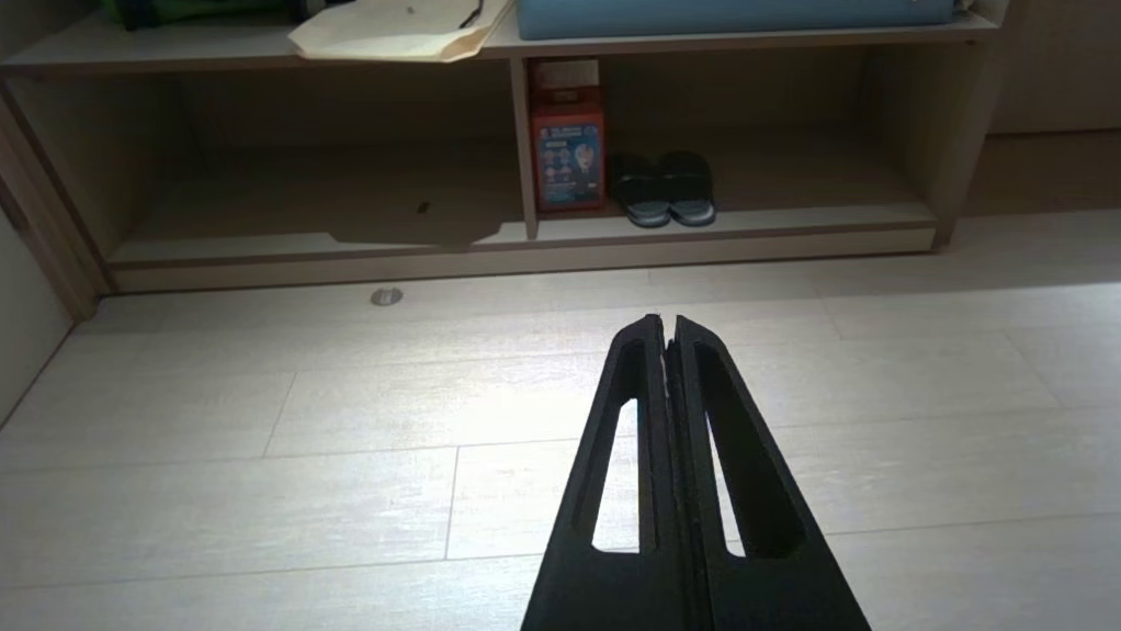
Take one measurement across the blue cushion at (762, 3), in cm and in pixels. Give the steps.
Real size ≈ 70.3 cm
Edges: (519, 3), (954, 3)
Size in the image = 954 - 519 = 435 px
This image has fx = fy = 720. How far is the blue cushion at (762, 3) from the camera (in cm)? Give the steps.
Depth = focal length · real size / size in the image = 720 · 70.3 / 435 = 116.4 cm
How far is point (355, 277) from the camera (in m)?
1.371
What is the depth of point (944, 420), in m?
1.079
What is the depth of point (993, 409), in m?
1.098
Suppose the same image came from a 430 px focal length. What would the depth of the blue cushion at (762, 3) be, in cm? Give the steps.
Depth = focal length · real size / size in the image = 430 · 70.3 / 435 = 69.5 cm
